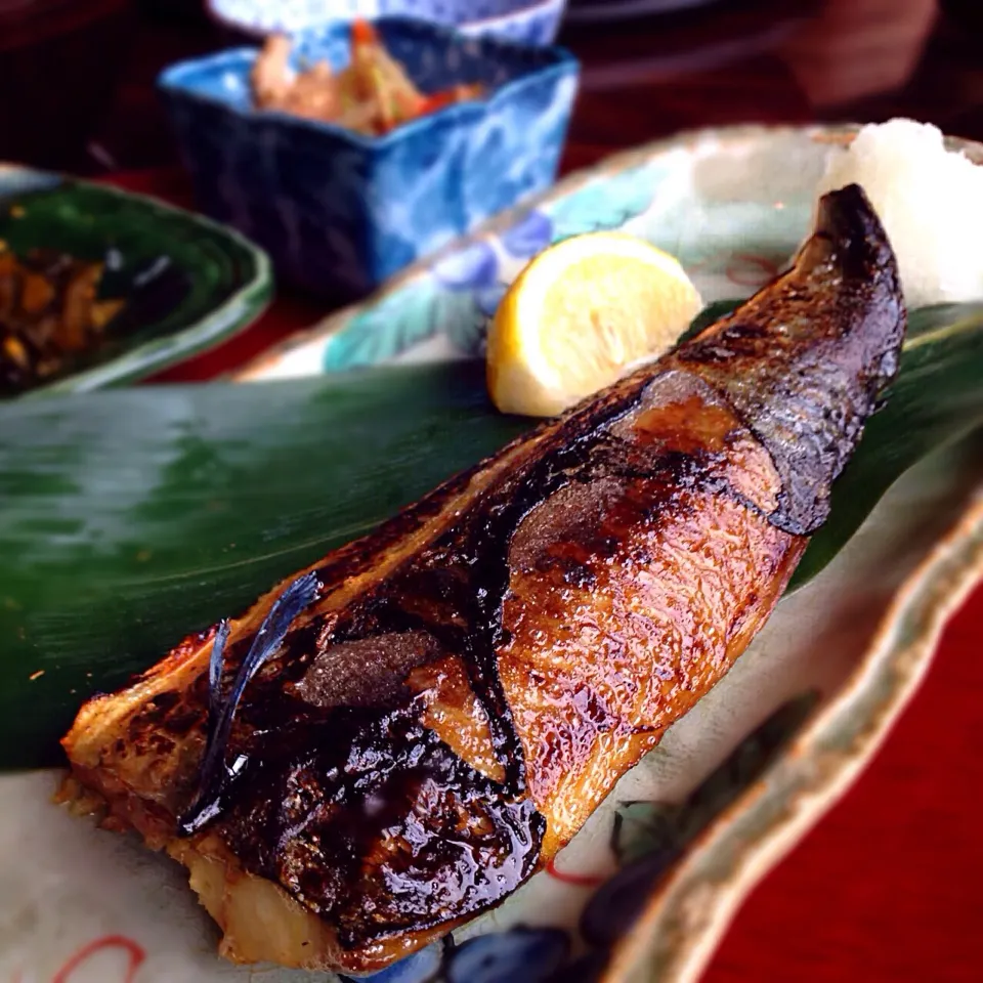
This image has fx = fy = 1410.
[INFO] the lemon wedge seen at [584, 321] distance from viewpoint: 300 mm
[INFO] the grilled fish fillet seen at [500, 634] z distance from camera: 235 mm
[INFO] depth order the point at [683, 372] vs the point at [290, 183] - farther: the point at [290, 183]
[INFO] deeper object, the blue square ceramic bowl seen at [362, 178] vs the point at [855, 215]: the blue square ceramic bowl seen at [362, 178]
